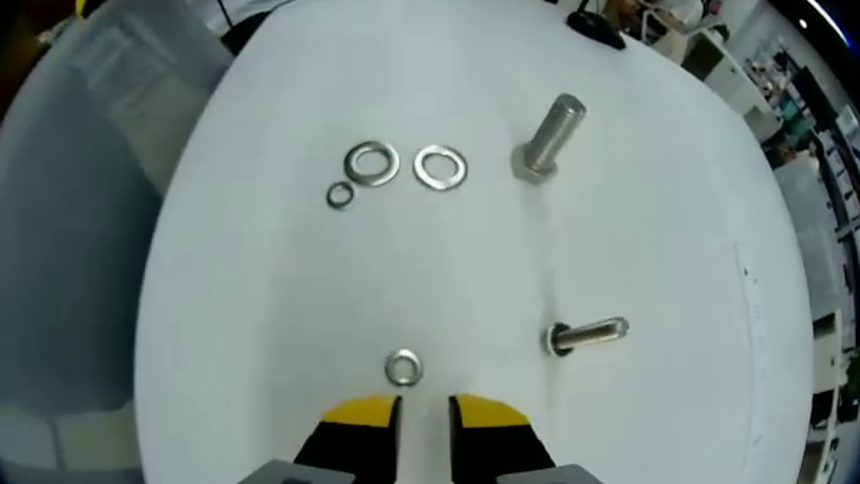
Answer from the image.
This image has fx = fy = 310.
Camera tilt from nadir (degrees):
24
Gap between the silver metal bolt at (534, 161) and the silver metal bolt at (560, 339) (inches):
4
